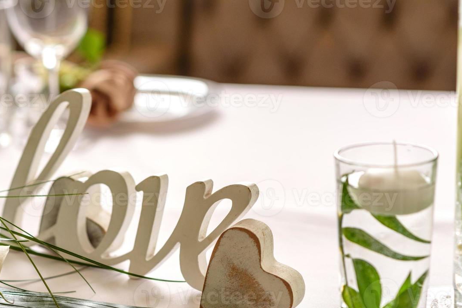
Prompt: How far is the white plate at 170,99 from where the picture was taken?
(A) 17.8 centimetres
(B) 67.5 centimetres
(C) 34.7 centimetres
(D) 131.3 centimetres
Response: D

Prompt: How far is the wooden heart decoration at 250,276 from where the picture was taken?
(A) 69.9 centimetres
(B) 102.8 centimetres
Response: A

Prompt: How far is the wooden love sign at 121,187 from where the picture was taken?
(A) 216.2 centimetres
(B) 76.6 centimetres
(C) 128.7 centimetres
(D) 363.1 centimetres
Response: B

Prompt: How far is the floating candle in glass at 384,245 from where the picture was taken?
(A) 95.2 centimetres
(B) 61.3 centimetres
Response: B

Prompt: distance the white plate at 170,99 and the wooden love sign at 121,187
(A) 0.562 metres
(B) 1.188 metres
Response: A

